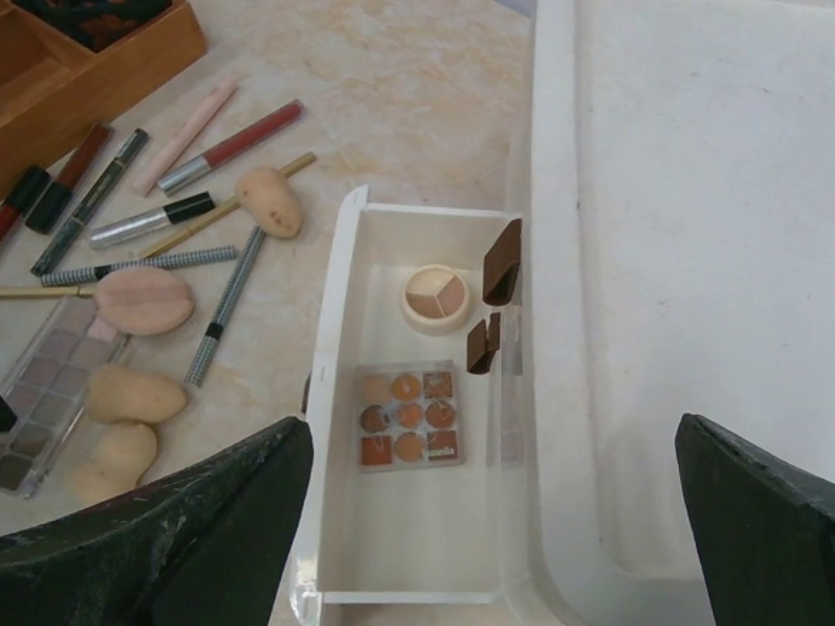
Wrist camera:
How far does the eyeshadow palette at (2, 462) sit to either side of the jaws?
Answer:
Left 12.3 inches
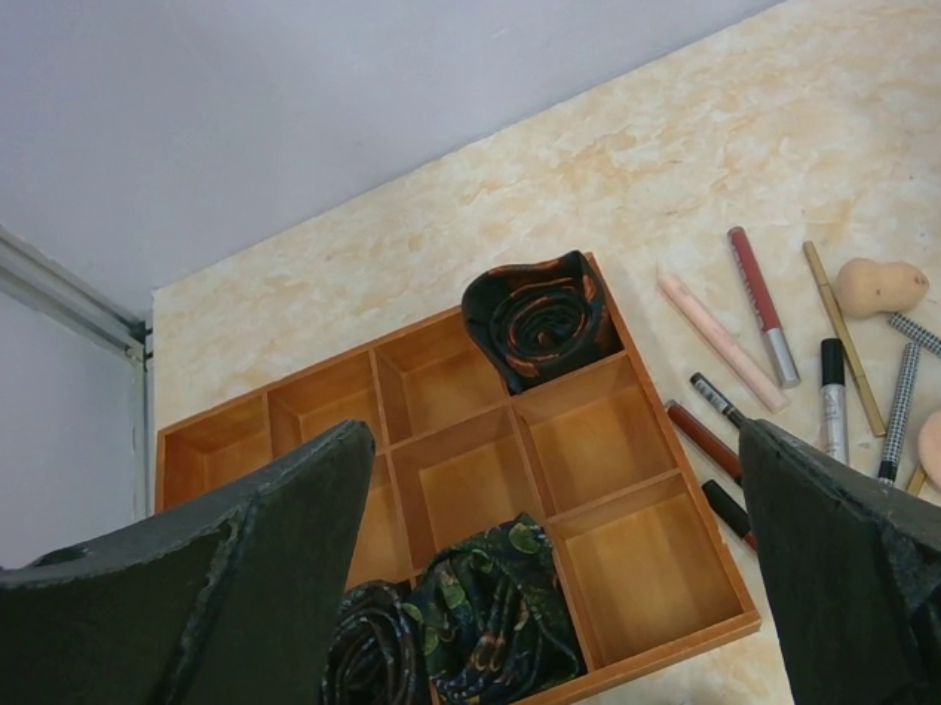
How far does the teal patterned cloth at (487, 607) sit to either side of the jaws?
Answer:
Left 1.3 inches
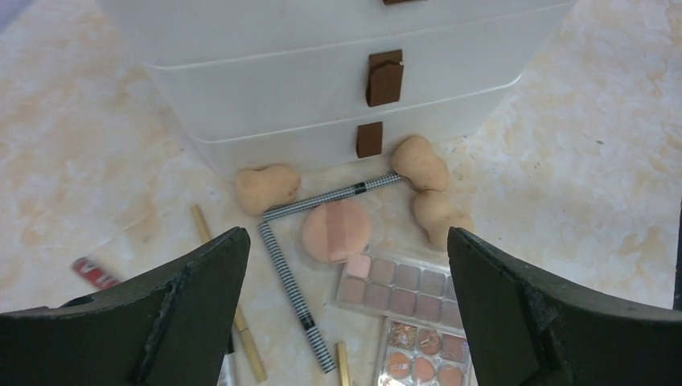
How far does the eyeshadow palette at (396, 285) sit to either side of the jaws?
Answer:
Right 1.6 inches
